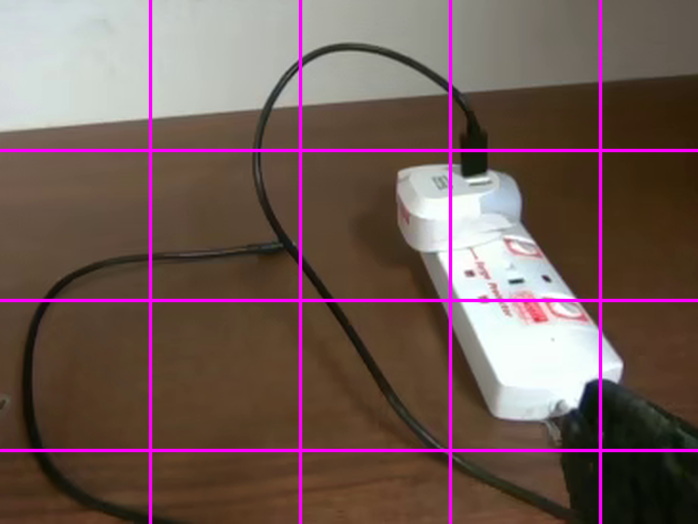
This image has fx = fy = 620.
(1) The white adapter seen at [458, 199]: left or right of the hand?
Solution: right
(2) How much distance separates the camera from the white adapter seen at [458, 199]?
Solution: 0.359 m
